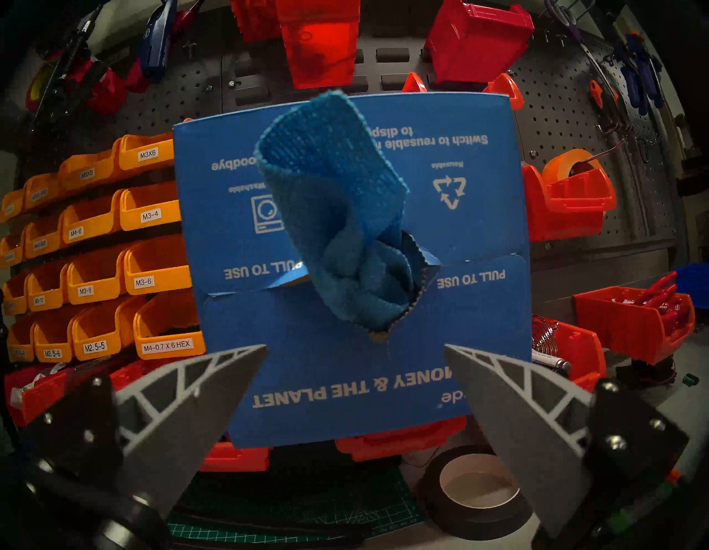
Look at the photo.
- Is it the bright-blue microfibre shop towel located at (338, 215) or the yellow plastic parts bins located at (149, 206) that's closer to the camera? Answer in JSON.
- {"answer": "bright-blue microfibre shop towel"}
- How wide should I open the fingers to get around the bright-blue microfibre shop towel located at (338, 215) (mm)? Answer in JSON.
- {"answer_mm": 45}
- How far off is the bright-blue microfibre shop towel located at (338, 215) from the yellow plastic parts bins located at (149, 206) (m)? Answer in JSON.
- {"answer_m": 0.305}
